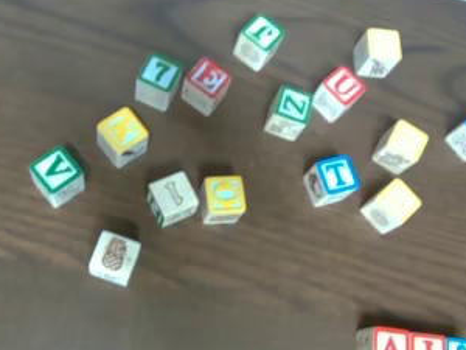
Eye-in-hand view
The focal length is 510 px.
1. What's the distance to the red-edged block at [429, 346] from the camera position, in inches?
15.2 inches
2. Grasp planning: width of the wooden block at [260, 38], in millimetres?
34 millimetres
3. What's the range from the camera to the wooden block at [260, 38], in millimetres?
435 millimetres
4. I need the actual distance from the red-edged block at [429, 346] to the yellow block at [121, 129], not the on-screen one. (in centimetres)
29.0 centimetres
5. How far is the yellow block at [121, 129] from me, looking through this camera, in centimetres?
39.5 centimetres
